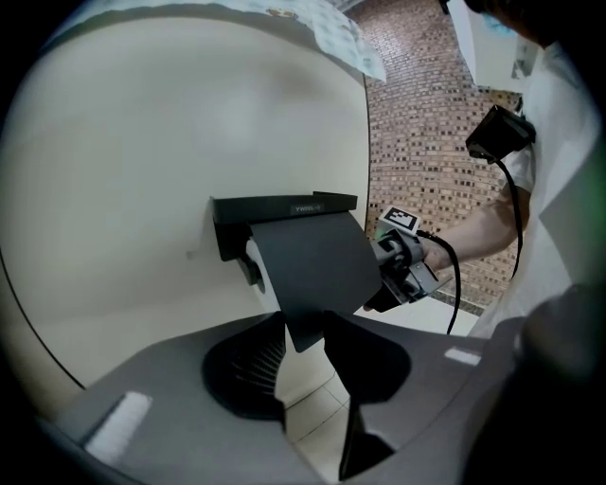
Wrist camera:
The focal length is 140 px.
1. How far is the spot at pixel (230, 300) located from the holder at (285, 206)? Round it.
The Euclidean distance from the spot at pixel (230, 300) to the holder at (285, 206) measures 20 cm.
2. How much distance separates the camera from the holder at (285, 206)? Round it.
Relative to the camera, the holder at (285, 206) sits at a depth of 12 cm.
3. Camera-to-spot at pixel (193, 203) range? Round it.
The z-distance from the camera to the spot at pixel (193, 203) is 16 cm.
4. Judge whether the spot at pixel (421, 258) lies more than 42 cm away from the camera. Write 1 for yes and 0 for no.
0
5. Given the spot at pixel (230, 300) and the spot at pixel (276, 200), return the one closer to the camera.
Of the two, the spot at pixel (230, 300) and the spot at pixel (276, 200), the one nearest the camera is the spot at pixel (276, 200).
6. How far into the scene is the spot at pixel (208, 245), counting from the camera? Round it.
From the viewpoint of this photo, the spot at pixel (208, 245) is 18 cm away.
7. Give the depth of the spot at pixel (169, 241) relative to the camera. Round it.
The depth of the spot at pixel (169, 241) is 15 cm.
